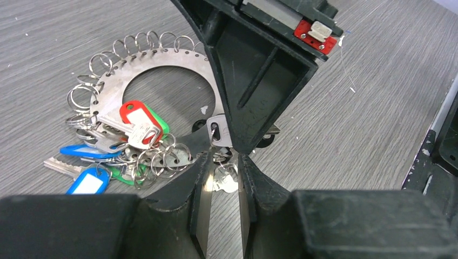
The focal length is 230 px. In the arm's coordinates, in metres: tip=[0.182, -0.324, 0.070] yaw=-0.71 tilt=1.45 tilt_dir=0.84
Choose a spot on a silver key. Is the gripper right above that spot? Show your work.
Silver key: at (71, 170)
Going straight down, the gripper lands at: (214, 187)
Offset right in the image ≈ -0.112 m
Offset up in the image ≈ 0.005 m
Image right, in the arm's axes = (cos(yaw), sin(yaw)) = (cos(-0.71), sin(-0.71)) = (0.758, -0.652)
Image up, in the arm's axes = (-sin(yaw), cos(yaw)) = (0.652, 0.758)
Move = offset right × image right + offset up × image up = -0.112 × (0.758, -0.652) + 0.005 × (0.652, 0.758) = (-0.082, 0.077) m
New position = tip + move = (0.182, -0.324) + (-0.082, 0.077) = (0.100, -0.247) m
Distance to move = √((-0.082)² + 0.077²) = 0.112 m
Lined up (within 0.02 m)? 0.112 ≥ 0.02, so no
